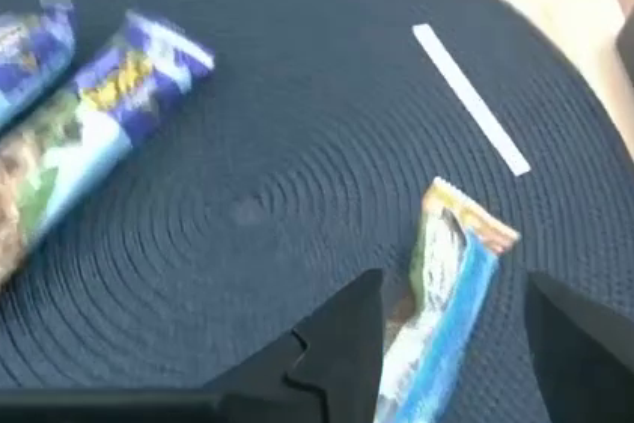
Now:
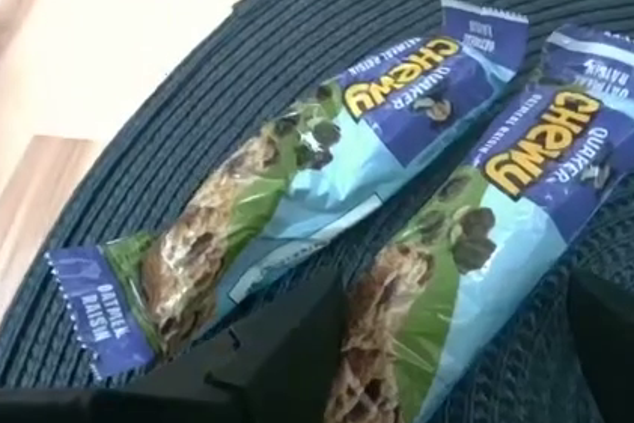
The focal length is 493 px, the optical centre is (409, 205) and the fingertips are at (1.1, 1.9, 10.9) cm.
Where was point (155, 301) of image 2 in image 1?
out of view
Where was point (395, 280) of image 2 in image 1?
[17, 158]
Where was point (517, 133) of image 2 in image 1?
[100, 73]
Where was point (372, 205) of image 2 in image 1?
out of view
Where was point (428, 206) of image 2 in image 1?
[37, 114]
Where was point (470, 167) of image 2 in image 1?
[67, 91]
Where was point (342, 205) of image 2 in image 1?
out of view
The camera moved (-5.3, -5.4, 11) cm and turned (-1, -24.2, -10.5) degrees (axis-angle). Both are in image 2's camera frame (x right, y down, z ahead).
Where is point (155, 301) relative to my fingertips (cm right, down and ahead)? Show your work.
In image 1: out of view, so can't triangulate
Estimated depth: about 10.8 cm
Right of the camera = (x - centre x) * depth / focal length = (155 - 409) * 10.8 / 493 = -5.6 cm
Down from the camera = (y - centre y) * depth / focal length = (301 - 205) * 10.8 / 493 = 2.1 cm
From the fingertips = (right, down, depth) - fingertips = (-5.6, 2.1, 10.8) - (1.1, 1.9, 10.9) = (-6.7, 0.2, -0.1) cm
Is that point where the fingertips would close? no
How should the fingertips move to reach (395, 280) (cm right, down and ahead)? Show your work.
In image 1: (17, 158)
Lens distortion: small
Corrected for the turn = (17, 158) rotated by (1, 24.2, 10.5) degrees = (294, 118)
Disparity in y = 118 - 280 = -162 px
Pixels from centre = 118 - 205 = -87 px
Depth = (focal length * move down - pixels from centre * move ahead) / disparity = (493 * (-5.4) - (-87) * 11) / (-162) = (-2662.2 - (-957)) / (-162) = -1705.2 / (-162) = 10.5 cm
Right of the camera = (x - centre x) * depth / focal length = (395 - 409) * 10.5 / 493 = -0.3 cm
Down from the camera = (y - centre y) * depth / focal length = (280 - 205) * 10.5 / 493 = 1.6 cm
From the fingertips = (right, down, depth) - fingertips = (-0.3, 1.6, 10.5) - (1.1, 1.9, 10.9) = (-1.4, -0.3, -0.4) cm
Is that point where the fingertips would close? yes
